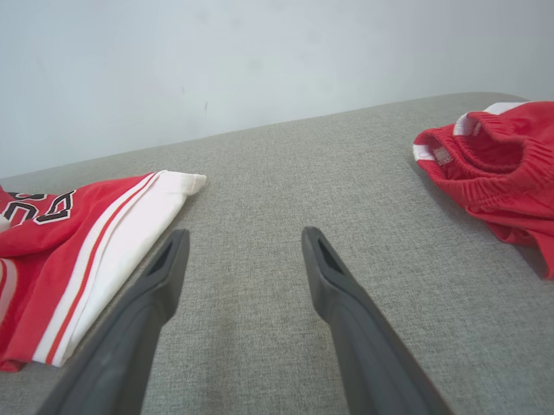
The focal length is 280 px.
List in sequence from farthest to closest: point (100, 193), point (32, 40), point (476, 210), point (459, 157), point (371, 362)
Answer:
point (32, 40) → point (100, 193) → point (459, 157) → point (476, 210) → point (371, 362)

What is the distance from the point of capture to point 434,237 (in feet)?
0.603

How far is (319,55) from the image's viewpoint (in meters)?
0.493

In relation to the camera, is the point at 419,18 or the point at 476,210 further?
the point at 419,18

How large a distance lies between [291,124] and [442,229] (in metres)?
0.240

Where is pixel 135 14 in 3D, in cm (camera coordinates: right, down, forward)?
(-22.2, -30.5, 44.5)

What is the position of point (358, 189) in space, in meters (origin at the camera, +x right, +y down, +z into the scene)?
(0.064, -0.013, 0.229)

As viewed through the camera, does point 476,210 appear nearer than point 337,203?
Yes

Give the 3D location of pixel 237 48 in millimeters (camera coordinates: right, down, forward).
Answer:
(-66, -262, 481)

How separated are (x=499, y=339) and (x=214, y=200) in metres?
0.204

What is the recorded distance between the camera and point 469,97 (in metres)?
0.386

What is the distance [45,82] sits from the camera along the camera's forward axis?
48.5cm

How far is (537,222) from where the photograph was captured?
0.158 meters

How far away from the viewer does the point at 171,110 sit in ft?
1.729

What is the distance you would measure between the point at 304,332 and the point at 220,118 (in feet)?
1.560

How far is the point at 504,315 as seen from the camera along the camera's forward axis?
0.141 m

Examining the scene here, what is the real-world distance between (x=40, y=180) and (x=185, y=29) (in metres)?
0.320

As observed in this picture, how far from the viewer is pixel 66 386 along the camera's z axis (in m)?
0.051

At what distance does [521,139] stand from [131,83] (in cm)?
54.7

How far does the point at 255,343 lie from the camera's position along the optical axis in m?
0.142

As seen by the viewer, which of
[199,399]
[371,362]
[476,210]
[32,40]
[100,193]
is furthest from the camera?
[32,40]

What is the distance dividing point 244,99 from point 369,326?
20.20 inches

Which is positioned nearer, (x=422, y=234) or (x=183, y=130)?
(x=422, y=234)
